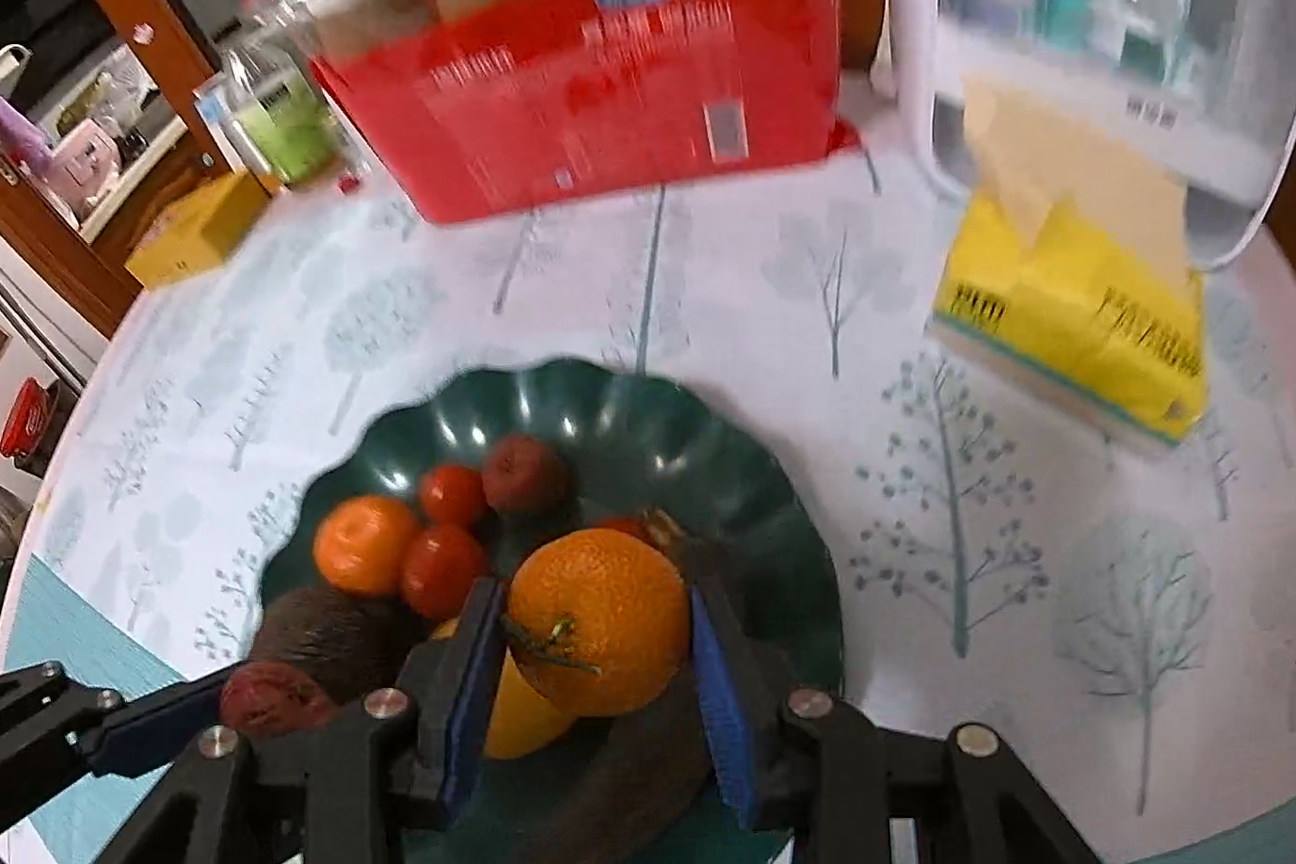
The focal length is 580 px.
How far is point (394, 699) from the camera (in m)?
0.08
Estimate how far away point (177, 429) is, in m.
0.35
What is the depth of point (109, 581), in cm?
30.3
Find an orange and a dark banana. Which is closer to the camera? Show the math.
Orange: at (599, 624), depth ≈ 10.8 cm
Dark banana: at (613, 813), depth ≈ 14.5 cm
Comparison: 10.8 < 14.5
Answer: orange
